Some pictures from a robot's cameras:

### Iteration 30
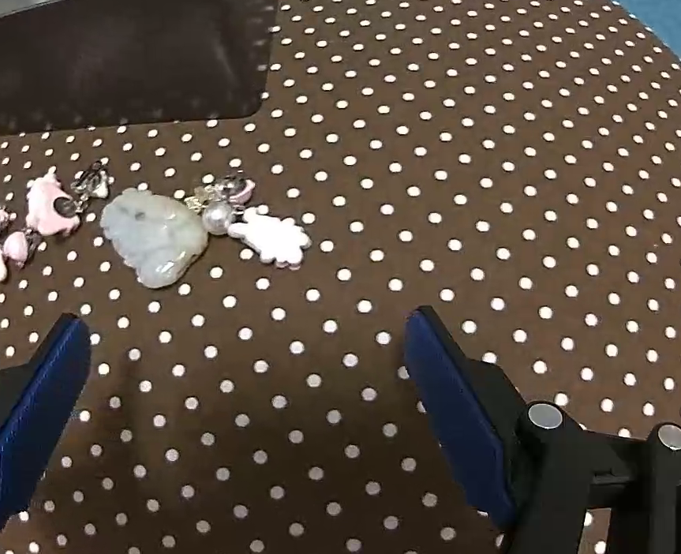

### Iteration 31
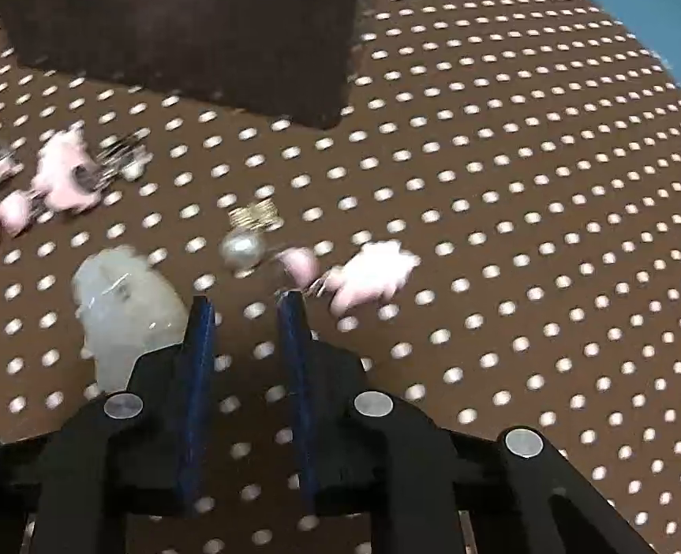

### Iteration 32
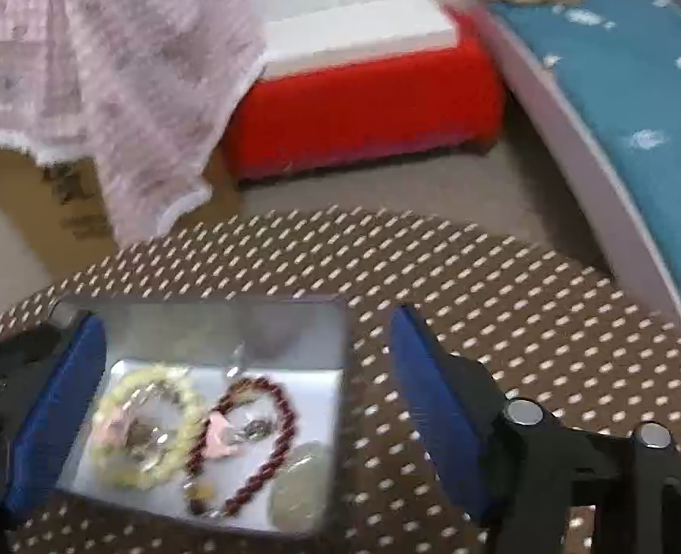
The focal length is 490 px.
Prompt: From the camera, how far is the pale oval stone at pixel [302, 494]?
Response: 204 mm.

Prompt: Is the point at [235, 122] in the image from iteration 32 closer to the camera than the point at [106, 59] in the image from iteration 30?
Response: No.

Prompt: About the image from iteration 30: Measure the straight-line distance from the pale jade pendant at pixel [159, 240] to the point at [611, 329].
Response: 153 mm.

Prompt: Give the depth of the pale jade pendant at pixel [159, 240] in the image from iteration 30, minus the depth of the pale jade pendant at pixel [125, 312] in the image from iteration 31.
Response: 33 mm.

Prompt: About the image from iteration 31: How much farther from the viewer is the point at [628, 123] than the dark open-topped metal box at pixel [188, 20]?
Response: 58 mm.

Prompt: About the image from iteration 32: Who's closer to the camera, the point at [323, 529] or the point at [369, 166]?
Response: The point at [323, 529].

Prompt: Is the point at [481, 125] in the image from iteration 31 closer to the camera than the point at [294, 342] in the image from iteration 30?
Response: No.

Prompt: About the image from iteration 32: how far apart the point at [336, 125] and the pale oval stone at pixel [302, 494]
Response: 1150 mm.

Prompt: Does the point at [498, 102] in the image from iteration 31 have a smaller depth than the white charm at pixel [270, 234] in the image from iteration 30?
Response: No.

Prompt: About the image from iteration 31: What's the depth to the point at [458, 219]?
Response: 153 mm.

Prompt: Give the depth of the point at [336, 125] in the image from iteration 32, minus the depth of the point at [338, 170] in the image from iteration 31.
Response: 1087 mm.

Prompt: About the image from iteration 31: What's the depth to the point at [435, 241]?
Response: 149 mm.

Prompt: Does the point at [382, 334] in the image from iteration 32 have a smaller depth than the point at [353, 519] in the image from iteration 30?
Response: No.

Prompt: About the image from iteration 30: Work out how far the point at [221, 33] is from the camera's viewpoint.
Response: 144 mm.

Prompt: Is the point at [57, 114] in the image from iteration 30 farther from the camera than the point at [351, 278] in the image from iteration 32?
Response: No.

